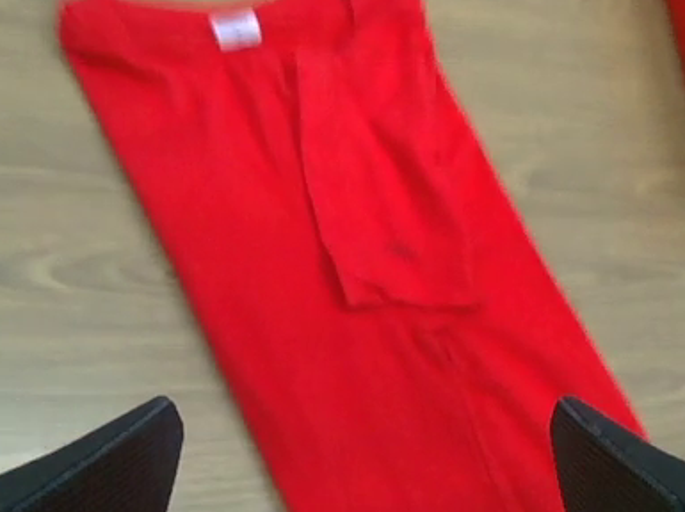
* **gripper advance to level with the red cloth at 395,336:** 6.7 inches
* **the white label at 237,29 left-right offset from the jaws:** left: 3.4 inches
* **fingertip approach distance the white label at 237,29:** 12.9 inches
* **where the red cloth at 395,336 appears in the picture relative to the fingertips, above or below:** above
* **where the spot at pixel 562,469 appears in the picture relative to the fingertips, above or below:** below
